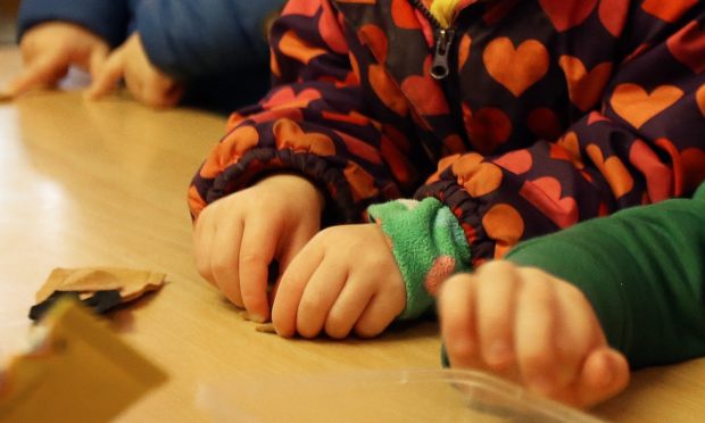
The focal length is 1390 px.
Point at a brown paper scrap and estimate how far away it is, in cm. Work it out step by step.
Pixel: (101, 282)
Opposite edges: (40, 288), (163, 280)
Span in the image = sqrt((163 - 40)**2 + (288 - 280)**2) = 123 px
Actual span ~ 6.2 cm
Depth = focal length * actual span / span in the image = 1390 * 6.2 / 123 = 70.1 cm
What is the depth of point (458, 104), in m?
0.787
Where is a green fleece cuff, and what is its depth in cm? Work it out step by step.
Pixel: (422, 247)
Opposite edges: (412, 200), (432, 304)
Span in the image = sqrt((432 - 412)**2 + (304 - 200)**2) = 106 px
Actual span ~ 5.1 cm
Depth = focal length * actual span / span in the image = 1390 * 5.1 / 106 = 66.9 cm
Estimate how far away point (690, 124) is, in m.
0.697
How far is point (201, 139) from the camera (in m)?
1.007
